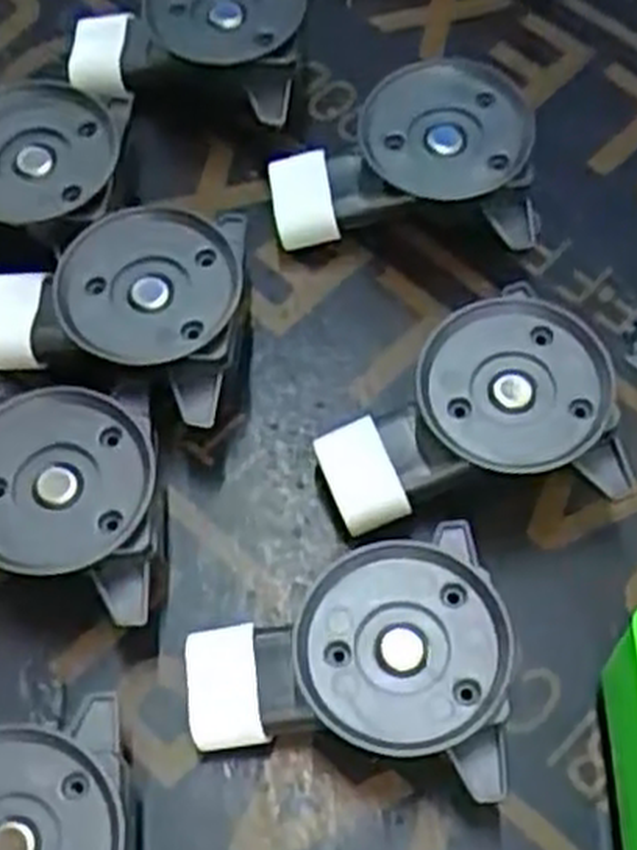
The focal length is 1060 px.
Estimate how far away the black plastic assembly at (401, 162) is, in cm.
27.4
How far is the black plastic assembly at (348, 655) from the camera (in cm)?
22.3
